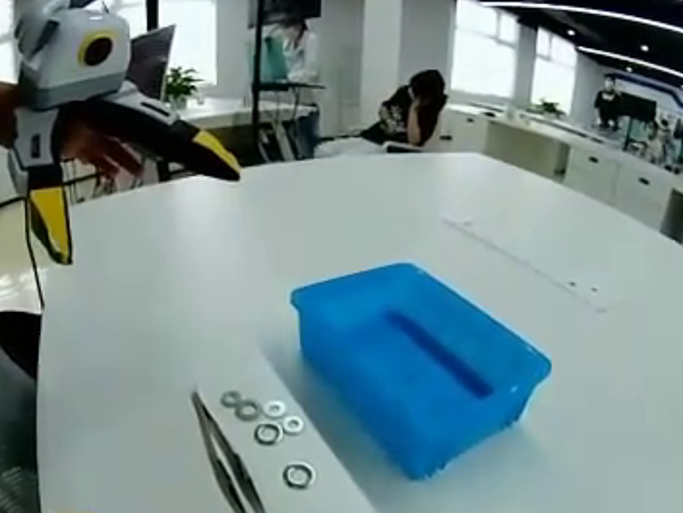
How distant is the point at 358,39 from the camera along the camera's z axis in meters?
4.253

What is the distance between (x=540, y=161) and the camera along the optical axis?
302.0 centimetres

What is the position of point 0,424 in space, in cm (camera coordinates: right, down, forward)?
(-27.1, 11.4, 21.9)

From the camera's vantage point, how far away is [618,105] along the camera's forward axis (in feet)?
12.506

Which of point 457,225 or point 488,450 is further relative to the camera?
point 457,225

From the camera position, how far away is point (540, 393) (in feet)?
0.962

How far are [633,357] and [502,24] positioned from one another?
18.965 ft

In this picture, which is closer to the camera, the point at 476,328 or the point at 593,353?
the point at 476,328

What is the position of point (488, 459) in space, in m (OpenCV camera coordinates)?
(0.099, 0.130, 0.233)

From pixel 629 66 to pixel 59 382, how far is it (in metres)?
7.164

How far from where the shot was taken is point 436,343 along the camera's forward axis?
1.116ft

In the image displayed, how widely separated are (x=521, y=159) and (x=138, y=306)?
323.1 cm

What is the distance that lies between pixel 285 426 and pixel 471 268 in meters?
0.325

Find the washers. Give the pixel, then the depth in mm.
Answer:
[264,428], 251 mm

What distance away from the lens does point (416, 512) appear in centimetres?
19.8

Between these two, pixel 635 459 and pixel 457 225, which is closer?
pixel 635 459

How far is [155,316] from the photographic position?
1.203 feet

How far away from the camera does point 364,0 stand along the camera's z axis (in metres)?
4.088
